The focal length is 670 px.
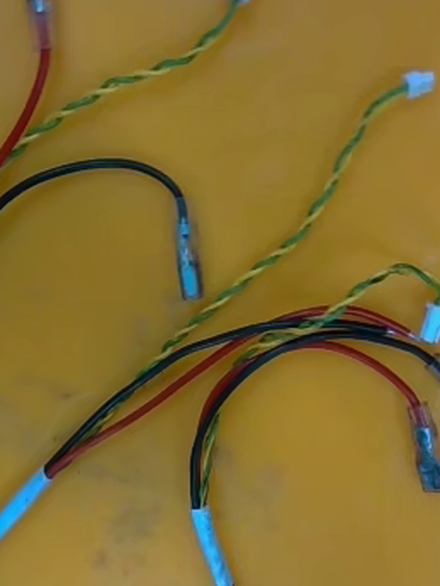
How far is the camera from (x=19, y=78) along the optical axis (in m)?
0.15

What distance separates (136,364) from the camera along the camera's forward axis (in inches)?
6.25

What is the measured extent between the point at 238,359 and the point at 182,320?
16 millimetres

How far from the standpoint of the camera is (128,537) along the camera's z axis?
0.545 feet

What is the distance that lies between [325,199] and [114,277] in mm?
50

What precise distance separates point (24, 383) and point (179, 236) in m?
0.05

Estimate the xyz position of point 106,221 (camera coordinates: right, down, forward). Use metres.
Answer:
(-0.025, -0.015, 0.155)

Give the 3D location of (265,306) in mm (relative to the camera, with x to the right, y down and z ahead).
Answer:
(10, 3, 153)

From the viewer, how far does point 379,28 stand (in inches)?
5.62

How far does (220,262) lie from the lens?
0.15m

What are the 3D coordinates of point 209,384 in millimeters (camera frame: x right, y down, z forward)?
(-2, 22, 157)

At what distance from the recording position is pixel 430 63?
143mm

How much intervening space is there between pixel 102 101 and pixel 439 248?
0.259 ft

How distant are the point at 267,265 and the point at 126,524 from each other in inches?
2.92

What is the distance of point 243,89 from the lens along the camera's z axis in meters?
0.15

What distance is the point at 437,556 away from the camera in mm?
158

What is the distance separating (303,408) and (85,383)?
0.171 ft

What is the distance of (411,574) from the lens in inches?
6.27
